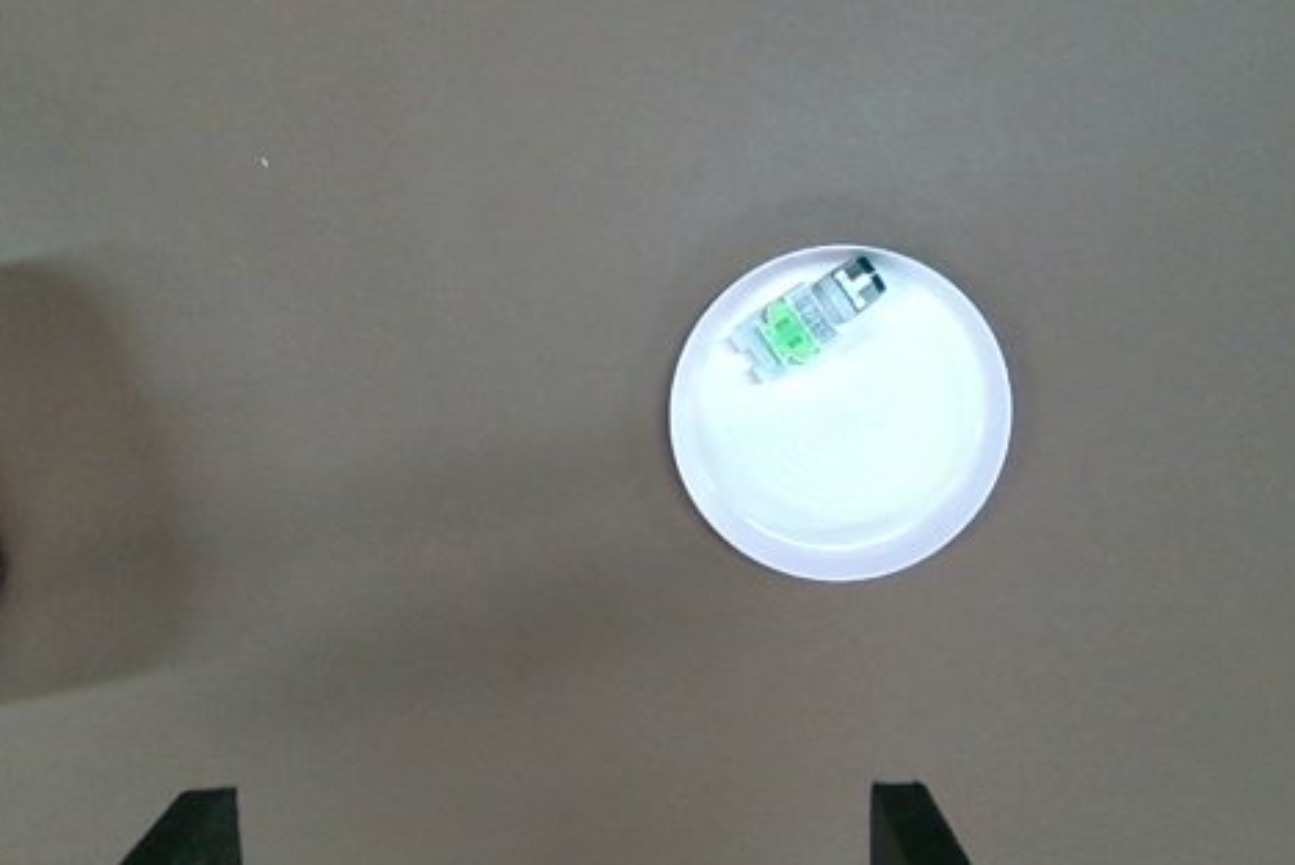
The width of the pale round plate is 7 inches.
